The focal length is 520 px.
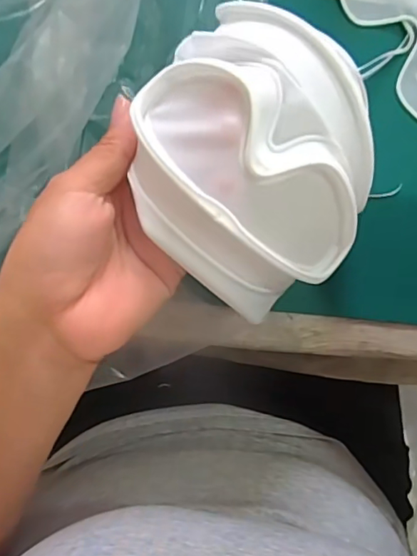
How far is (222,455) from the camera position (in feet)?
1.117

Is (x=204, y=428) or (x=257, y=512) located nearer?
(x=257, y=512)

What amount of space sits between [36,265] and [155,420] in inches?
7.74

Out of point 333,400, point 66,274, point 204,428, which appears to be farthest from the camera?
point 333,400

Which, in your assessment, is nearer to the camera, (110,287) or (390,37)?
(110,287)

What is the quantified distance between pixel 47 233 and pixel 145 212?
0.143 ft

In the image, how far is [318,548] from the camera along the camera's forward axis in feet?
0.793

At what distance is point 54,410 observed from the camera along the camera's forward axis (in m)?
0.250

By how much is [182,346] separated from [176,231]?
88 mm

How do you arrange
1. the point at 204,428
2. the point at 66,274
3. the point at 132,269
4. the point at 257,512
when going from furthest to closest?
the point at 204,428, the point at 257,512, the point at 132,269, the point at 66,274

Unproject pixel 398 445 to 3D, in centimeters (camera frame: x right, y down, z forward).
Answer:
(18.6, 16.5, 49.2)

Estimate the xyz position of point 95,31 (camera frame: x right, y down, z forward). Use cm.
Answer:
(-6.0, -12.9, 29.8)

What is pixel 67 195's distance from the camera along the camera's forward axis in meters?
0.230

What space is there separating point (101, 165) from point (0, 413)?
0.124m

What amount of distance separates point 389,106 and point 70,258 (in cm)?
20.6

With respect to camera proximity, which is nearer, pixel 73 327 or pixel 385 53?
pixel 73 327

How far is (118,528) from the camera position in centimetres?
23.5

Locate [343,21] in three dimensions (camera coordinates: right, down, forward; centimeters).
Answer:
(7.7, -14.4, 31.9)

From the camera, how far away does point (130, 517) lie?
0.244 meters

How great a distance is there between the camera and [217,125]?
0.223 m

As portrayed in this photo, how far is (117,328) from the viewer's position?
0.778 ft

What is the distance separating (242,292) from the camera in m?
0.254

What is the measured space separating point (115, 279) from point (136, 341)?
0.224 feet
